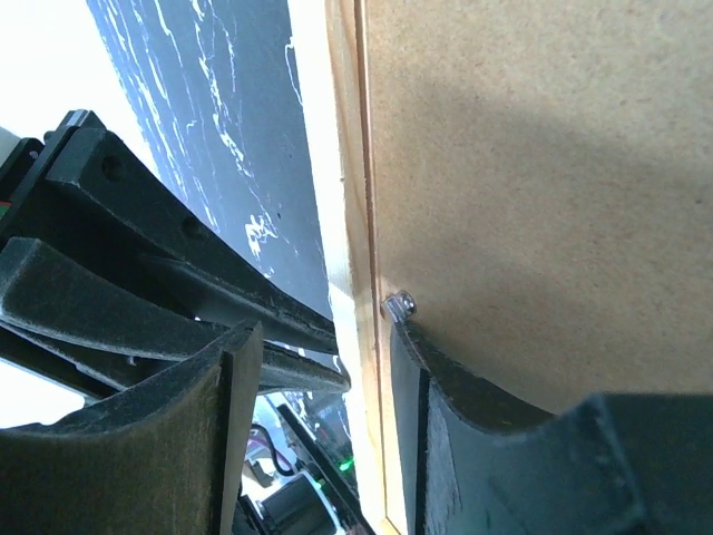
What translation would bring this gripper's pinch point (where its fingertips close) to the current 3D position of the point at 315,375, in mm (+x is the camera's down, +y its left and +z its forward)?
(21, 5, 29)

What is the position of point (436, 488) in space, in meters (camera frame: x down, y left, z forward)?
(0.035, -0.012, 0.075)

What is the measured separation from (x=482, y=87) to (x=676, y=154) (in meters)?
0.033

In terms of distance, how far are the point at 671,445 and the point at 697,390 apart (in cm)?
5.5

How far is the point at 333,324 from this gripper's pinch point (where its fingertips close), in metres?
0.039

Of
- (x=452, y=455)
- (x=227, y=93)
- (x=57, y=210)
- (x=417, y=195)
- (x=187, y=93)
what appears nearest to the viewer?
(x=452, y=455)

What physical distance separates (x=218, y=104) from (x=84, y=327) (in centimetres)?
13.9

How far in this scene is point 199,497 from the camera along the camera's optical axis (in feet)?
0.274

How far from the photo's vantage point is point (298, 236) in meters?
0.227

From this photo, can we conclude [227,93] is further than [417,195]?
Yes

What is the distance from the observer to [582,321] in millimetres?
90

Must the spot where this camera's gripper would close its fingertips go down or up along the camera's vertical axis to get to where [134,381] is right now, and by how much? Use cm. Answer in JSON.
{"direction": "down", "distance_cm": 2.3}

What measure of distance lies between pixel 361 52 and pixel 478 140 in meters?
0.036

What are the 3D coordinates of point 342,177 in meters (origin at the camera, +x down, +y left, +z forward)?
(-0.023, 0.004, 0.124)

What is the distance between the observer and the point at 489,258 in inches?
4.06

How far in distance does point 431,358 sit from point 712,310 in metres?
0.053

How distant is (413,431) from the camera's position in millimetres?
96

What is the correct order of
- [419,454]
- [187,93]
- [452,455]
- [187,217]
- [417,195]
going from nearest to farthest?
1. [452,455]
2. [419,454]
3. [417,195]
4. [187,217]
5. [187,93]

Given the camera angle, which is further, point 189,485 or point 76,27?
point 76,27

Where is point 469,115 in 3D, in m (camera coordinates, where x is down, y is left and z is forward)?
(-0.028, -0.021, 0.089)

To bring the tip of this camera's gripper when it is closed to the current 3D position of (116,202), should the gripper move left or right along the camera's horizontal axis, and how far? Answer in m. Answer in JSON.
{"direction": "left", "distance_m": 0.063}

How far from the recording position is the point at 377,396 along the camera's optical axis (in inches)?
7.59

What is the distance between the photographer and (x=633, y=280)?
0.251 feet

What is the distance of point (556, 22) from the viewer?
0.224ft

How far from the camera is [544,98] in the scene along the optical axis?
75 millimetres

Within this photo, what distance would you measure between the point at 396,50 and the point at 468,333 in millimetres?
69

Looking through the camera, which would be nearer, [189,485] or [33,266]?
[189,485]
